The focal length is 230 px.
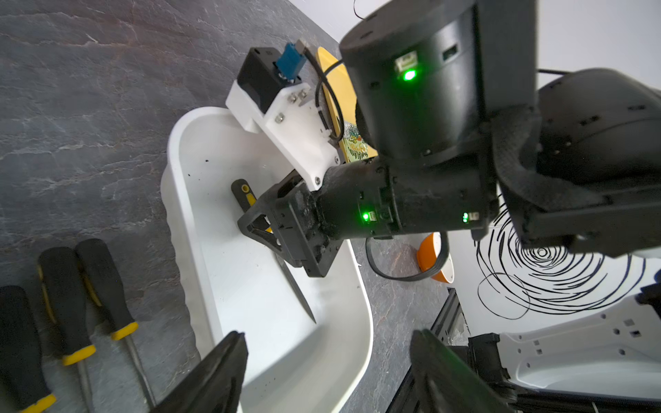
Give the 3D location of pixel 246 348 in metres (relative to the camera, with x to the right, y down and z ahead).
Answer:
(-0.035, 0.055, 0.098)

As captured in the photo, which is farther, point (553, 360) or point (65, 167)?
point (553, 360)

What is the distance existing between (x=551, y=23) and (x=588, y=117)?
2.416 feet

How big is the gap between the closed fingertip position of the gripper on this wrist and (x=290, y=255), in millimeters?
89

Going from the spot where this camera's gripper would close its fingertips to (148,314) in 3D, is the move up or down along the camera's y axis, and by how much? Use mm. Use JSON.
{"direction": "down", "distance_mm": 20}

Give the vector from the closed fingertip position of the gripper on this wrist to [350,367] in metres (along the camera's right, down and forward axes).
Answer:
(0.021, 0.094, 0.128)

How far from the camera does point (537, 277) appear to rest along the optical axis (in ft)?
1.99

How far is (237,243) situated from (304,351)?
0.13 metres

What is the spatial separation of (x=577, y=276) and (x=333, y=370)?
695 millimetres

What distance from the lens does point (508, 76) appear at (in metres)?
0.09

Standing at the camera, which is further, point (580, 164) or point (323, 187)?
point (323, 187)

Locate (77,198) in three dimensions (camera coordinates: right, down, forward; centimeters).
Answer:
(-17.0, -0.7, 15.6)

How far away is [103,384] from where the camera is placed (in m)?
0.14

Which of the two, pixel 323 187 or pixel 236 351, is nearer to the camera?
pixel 236 351

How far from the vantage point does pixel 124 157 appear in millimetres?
183

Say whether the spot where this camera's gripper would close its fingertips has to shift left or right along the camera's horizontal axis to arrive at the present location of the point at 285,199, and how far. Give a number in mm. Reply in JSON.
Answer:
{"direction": "left", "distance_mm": 28}

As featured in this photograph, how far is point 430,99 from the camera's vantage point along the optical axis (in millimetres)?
87

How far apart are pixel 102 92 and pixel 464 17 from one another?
0.25 metres

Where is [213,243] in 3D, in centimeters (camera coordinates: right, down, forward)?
(-10.5, 2.9, 21.1)

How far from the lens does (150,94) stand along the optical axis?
21.4cm

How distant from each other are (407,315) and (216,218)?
1.293 ft

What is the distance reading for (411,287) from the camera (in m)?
0.50

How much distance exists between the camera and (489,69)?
8.6 centimetres

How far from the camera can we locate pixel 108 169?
6.82 inches

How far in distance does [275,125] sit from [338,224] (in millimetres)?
78

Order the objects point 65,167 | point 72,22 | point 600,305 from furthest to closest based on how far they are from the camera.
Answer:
point 600,305
point 72,22
point 65,167

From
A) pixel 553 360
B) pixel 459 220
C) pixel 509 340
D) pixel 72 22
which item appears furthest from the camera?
pixel 509 340
